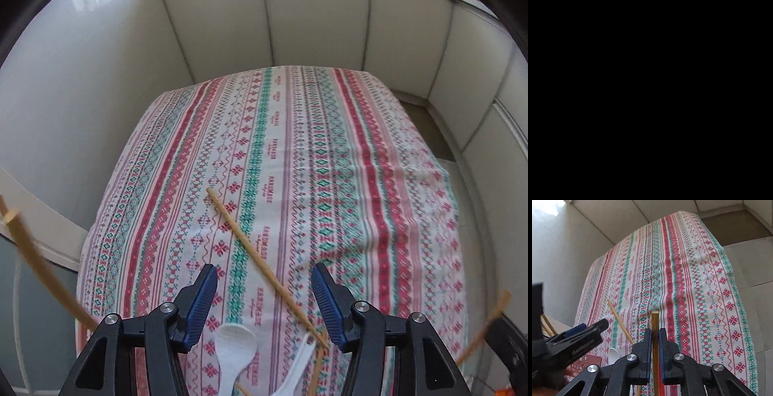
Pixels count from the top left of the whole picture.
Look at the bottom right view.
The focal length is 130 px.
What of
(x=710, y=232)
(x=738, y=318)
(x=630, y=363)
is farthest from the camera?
(x=710, y=232)

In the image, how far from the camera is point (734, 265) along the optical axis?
554mm

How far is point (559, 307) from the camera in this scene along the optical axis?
55.3 centimetres

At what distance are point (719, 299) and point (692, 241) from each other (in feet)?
0.653

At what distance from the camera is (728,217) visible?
71.1 cm

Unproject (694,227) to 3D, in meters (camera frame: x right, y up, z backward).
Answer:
(0.137, 0.236, -0.356)

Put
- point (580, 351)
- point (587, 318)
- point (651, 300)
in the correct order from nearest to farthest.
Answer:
point (580, 351) → point (651, 300) → point (587, 318)

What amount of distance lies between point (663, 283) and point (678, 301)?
72 millimetres

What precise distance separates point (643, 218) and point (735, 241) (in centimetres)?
69.5

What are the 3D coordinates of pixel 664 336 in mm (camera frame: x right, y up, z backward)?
(10, -33, -105)

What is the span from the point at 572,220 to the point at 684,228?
84.7cm

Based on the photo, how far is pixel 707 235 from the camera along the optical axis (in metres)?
0.318

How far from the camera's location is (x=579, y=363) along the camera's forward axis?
0.814ft

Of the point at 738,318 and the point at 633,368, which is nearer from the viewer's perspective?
the point at 633,368

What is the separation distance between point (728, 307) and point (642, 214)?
0.932 meters

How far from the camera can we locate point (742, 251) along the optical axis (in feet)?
1.810

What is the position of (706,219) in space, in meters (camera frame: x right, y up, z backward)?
(0.432, 0.641, -0.816)

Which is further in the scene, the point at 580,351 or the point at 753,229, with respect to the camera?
the point at 753,229

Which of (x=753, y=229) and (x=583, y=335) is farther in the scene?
(x=753, y=229)

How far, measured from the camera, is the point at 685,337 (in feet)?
0.749

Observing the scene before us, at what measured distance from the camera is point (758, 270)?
0.464m

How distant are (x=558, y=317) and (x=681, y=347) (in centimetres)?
63.6

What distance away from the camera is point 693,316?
0.237 m
